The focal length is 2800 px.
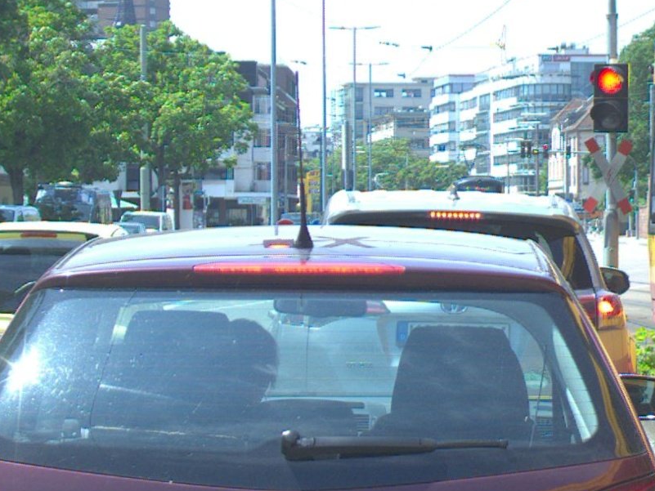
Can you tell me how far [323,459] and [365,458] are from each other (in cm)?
11

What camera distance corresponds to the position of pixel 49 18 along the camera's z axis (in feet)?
247

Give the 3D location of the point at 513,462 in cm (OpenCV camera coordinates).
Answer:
(43, 50, 643)

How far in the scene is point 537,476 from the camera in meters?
5.27

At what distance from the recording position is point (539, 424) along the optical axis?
5.43m

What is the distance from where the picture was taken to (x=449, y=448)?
5.60 metres

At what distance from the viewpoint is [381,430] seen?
5.26 metres

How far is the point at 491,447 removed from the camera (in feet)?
18.1

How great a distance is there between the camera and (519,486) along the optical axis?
17.1 ft

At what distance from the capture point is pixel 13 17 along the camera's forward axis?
73172 mm

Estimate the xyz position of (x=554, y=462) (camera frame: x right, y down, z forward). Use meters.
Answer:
(0.52, 0.49, 6.39)

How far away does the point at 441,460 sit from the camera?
593 cm

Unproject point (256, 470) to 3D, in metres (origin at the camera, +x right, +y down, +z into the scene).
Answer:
(-0.13, 0.42, 5.27)
